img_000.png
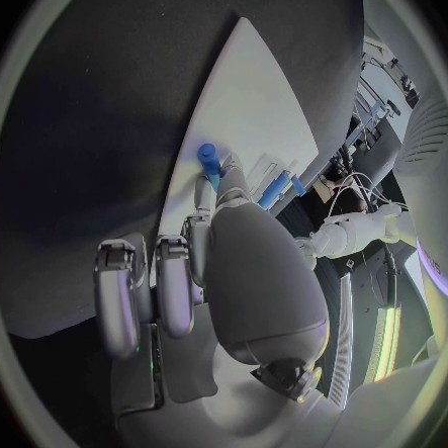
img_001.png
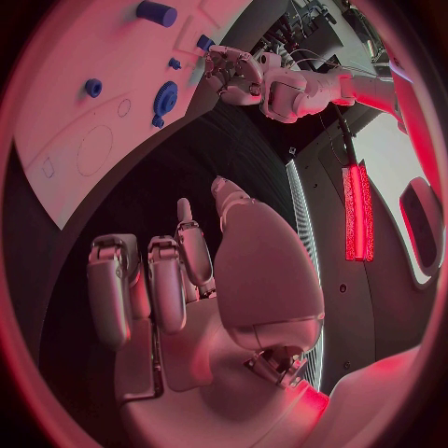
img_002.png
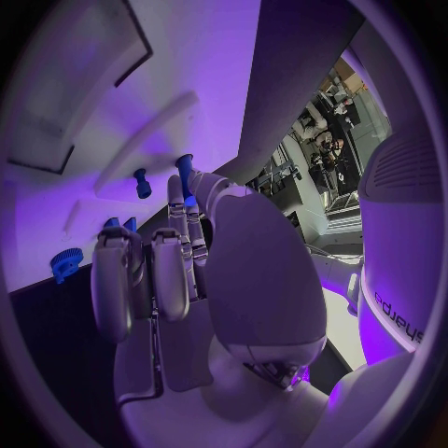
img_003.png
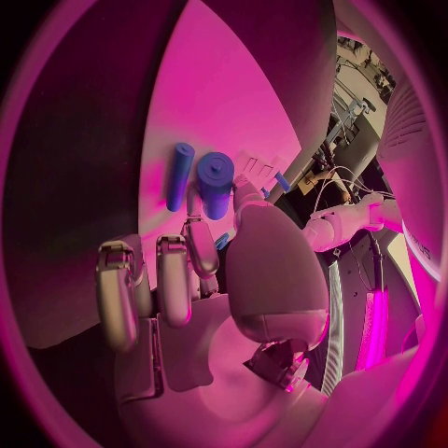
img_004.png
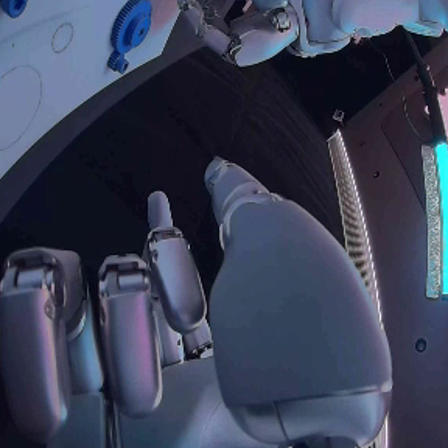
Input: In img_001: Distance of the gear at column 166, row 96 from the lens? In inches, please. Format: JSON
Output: {"result_in": 6.7}
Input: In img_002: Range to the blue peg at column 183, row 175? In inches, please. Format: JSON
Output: {"result_in": 5.0}
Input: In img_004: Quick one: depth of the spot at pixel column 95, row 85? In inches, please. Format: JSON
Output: {"result_in": 8.0}
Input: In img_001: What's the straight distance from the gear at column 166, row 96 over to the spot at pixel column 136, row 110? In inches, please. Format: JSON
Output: {"result_in": 2.3}
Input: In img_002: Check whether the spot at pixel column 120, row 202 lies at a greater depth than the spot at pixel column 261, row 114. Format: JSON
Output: {"result": false}
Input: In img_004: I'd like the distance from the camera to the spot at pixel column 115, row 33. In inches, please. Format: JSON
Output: {"result_in": 6.8}
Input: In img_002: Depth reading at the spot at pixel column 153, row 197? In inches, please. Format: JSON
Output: {"result_in": 6.7}
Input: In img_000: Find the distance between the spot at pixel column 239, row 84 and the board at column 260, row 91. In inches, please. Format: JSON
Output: {"result_in": 0.9}
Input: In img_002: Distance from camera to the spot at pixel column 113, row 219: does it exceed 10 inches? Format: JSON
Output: {"result": false}
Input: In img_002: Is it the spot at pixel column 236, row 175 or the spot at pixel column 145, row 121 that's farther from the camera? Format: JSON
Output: {"result": "spot at pixel column 236, row 175"}
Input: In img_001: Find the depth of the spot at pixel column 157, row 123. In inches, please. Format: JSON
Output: {"result_in": 7.9}
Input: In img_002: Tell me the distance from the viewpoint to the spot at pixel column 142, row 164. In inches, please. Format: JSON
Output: {"result_in": 3.8}
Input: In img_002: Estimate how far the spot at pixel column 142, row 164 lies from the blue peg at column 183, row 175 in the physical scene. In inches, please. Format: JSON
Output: {"result_in": 1.7}
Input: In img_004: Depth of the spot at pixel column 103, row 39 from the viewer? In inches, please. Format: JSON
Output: {"result_in": 6.7}
